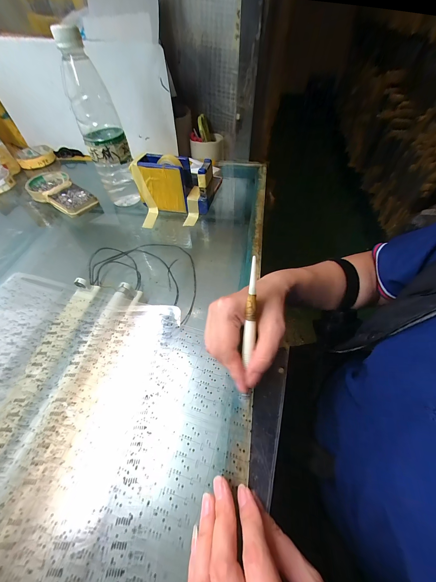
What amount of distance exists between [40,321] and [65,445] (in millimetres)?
158

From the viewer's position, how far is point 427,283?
0.21m

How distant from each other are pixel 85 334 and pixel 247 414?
211 millimetres

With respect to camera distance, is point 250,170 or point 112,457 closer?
point 112,457

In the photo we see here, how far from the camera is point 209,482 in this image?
0.612ft

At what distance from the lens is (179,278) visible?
0.56m

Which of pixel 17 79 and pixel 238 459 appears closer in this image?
pixel 238 459

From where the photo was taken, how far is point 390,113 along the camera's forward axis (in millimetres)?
1314

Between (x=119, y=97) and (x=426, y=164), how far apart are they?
1279mm

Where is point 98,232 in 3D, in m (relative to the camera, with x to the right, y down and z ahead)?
(-0.366, -0.177, 0.677)

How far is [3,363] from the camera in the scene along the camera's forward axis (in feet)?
0.83

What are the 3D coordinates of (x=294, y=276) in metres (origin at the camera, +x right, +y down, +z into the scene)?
(0.092, -0.017, 0.266)

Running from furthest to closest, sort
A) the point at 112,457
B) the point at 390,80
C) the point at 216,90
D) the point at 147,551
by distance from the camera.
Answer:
the point at 390,80
the point at 216,90
the point at 112,457
the point at 147,551

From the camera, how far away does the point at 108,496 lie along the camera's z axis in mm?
182

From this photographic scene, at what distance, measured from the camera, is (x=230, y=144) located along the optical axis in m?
0.57

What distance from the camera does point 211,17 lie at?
44.7 centimetres

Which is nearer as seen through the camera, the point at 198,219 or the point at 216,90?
the point at 198,219

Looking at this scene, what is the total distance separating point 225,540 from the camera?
0.484 feet

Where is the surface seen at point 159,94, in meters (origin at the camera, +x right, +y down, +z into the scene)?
(-0.119, -0.400, 0.453)

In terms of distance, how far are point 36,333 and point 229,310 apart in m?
0.25

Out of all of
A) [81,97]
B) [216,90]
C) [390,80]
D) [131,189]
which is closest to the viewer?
[81,97]

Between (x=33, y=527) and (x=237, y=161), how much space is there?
654 mm
